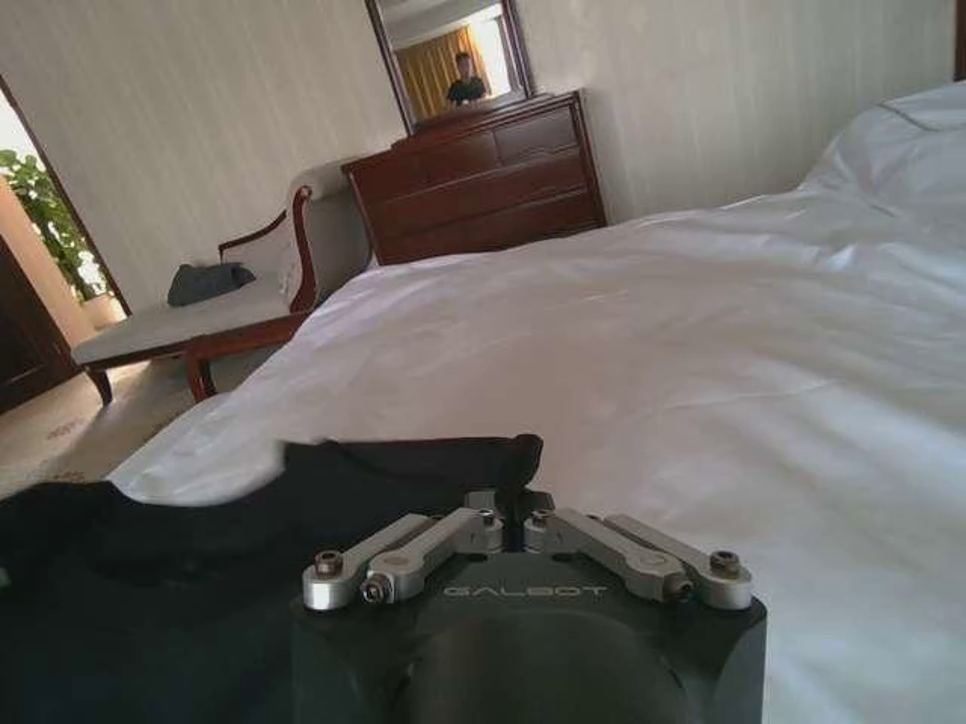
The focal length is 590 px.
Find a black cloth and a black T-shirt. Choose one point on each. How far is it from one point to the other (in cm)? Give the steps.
Black cloth: pixel (196, 285), depth ≈ 334.6 cm
Black T-shirt: pixel (461, 91), depth ≈ 295.2 cm
Difference across the image ≈ 177.1 cm
Depth difference = 334.6 - 295.2 = 39.4 cm
Straight-line distance = √(difference across the image² + depth difference²) = √(177.1² + 39.4²) = 181.4 cm
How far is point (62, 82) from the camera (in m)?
3.368
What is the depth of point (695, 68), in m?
2.742
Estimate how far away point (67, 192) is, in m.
3.677
